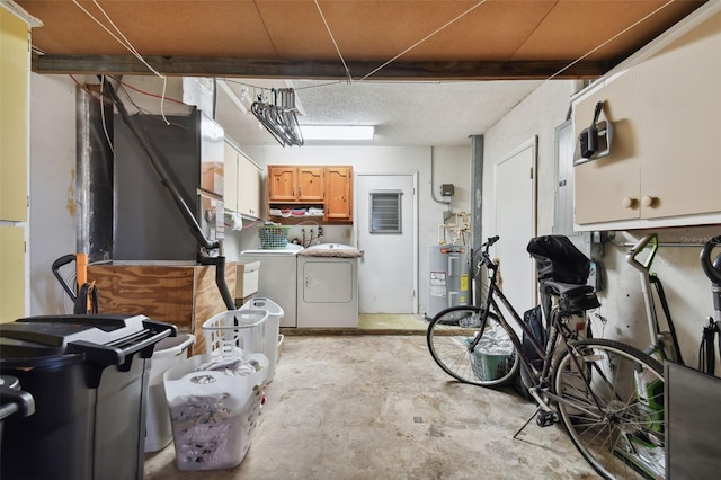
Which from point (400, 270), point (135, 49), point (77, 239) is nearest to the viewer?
point (135, 49)

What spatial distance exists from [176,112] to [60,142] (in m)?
0.69

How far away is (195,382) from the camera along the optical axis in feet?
4.41

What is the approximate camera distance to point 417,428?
167 centimetres

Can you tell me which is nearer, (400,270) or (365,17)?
(365,17)

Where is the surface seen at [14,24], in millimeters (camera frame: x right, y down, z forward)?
(-1315, -819, 1066)

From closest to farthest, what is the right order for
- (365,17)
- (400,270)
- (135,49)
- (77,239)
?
(365,17), (135,49), (77,239), (400,270)

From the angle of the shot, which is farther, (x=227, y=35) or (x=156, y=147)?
(x=156, y=147)

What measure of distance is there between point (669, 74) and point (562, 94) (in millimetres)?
1289

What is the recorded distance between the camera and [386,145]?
4.08 meters

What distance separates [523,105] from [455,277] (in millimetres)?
2020

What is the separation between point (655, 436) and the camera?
125 centimetres

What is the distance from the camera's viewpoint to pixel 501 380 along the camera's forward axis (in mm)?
2088

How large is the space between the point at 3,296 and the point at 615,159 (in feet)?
8.55

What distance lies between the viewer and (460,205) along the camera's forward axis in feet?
13.3

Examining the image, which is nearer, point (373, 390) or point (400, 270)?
point (373, 390)

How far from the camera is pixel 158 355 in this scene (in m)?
1.46

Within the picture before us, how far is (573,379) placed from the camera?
154 centimetres

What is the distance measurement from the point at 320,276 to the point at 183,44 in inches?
97.0

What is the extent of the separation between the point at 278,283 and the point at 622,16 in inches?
133

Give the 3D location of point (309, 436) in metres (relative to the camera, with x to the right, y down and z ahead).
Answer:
(-0.29, 1.12, 1.60)

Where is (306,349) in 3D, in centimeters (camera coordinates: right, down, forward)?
(-55, 113, 289)

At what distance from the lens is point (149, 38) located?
1.37 meters
